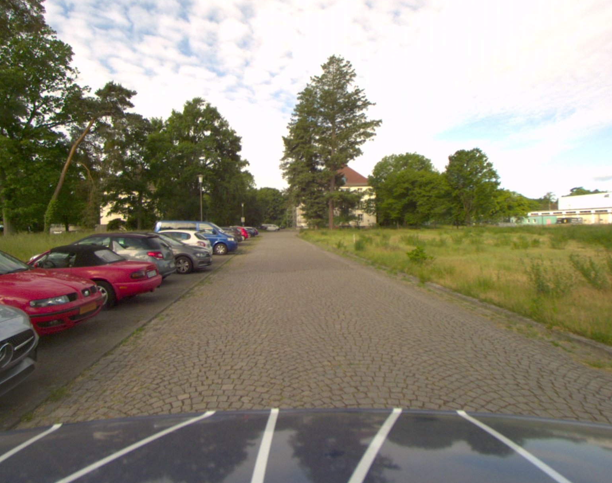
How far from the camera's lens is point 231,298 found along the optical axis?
839 cm

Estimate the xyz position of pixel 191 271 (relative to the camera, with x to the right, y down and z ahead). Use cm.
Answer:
(-394, 100, 1206)

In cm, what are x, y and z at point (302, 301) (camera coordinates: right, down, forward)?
(-11, 127, 774)

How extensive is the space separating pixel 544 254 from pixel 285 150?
179 ft

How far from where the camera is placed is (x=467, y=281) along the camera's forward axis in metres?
9.47

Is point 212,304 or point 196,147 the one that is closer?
point 212,304

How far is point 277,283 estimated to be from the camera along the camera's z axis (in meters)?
10.6

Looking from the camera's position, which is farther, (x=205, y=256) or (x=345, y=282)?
(x=205, y=256)

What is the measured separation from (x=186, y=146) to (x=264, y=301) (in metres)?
61.4

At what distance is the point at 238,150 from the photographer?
69.9m

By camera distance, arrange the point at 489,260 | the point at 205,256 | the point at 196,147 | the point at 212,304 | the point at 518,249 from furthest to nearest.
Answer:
the point at 196,147 > the point at 518,249 > the point at 489,260 > the point at 205,256 > the point at 212,304

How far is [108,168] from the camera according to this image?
43408 millimetres

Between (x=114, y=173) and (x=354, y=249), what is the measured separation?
123 feet

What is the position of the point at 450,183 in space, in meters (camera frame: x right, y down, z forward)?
(19.68, -8.07, 51.72)

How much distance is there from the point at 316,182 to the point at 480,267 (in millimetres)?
50957

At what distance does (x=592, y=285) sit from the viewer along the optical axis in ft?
26.8

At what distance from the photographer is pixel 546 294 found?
287 inches

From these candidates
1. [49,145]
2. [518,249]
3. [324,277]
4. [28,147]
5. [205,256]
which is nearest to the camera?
[324,277]

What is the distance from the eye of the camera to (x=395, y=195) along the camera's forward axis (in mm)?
71647

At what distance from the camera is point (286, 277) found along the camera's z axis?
11.6 metres

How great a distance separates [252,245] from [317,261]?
1537cm

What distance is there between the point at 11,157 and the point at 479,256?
149ft
